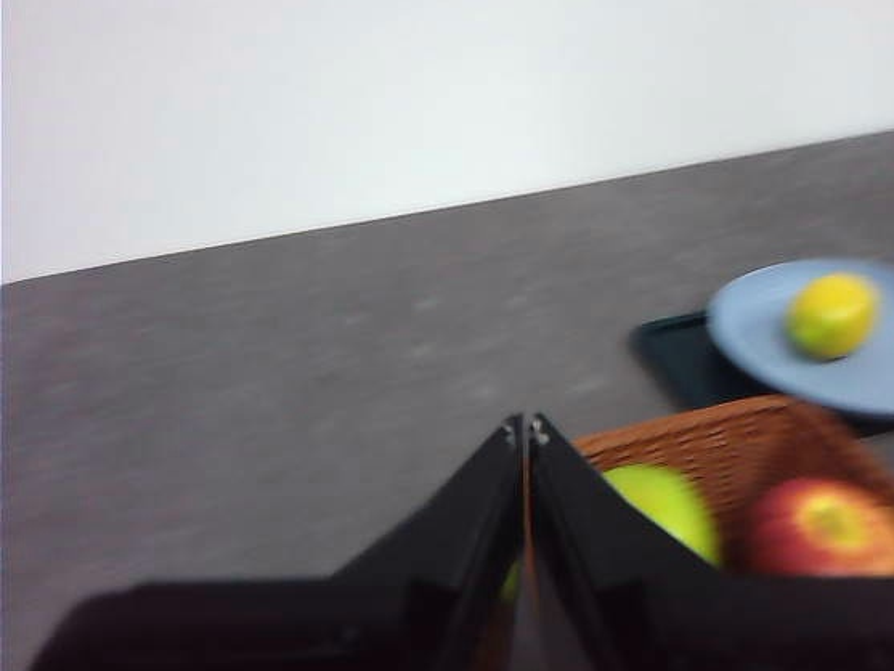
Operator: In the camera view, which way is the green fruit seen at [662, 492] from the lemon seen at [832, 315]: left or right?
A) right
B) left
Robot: B
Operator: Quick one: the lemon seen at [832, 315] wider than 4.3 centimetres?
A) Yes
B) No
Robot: A
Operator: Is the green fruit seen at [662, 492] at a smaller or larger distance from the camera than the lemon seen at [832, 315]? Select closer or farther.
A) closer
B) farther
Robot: A
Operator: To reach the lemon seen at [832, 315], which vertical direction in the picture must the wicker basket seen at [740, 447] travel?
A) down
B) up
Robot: B
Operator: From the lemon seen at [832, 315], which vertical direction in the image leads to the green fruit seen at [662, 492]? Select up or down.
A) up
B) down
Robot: B
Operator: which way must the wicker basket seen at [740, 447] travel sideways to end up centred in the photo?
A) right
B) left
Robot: B
